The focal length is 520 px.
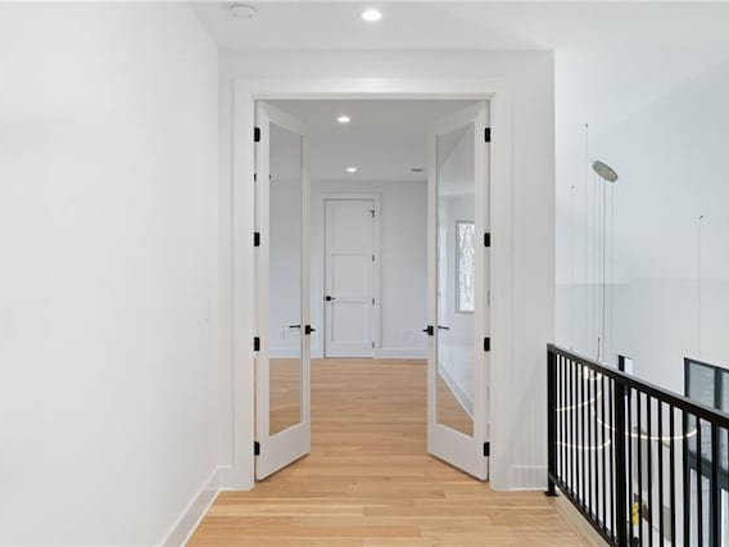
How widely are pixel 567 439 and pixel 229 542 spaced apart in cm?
182

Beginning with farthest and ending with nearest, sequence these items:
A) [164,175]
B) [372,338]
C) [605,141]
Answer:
[372,338] > [605,141] > [164,175]

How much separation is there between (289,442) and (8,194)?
2.56m

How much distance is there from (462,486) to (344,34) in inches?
107

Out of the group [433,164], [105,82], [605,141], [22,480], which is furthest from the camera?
[605,141]

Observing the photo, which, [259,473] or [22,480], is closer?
[22,480]

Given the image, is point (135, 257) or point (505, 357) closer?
point (135, 257)

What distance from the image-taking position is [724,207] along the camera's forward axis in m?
4.60

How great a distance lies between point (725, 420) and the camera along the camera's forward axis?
4.89 feet

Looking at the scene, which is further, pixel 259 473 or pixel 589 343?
pixel 589 343

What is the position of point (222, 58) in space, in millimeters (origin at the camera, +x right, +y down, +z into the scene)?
(-830, -1261, 3074)

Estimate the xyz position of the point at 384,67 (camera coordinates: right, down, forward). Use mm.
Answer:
(120, -1225, 3082)

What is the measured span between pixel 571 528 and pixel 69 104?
2.81 meters

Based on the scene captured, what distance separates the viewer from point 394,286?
26.3ft

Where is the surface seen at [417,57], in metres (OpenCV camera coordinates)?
(0.32, -1.28, 3.07)

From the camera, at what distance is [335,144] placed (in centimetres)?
543

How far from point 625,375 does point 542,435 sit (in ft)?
3.41

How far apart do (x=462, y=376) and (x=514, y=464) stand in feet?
2.03

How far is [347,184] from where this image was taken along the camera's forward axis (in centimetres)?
791

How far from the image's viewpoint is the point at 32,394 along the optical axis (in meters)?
1.37

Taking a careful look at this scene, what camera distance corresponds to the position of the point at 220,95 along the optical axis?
10.1 feet

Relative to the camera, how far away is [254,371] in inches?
123

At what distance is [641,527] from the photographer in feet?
6.83
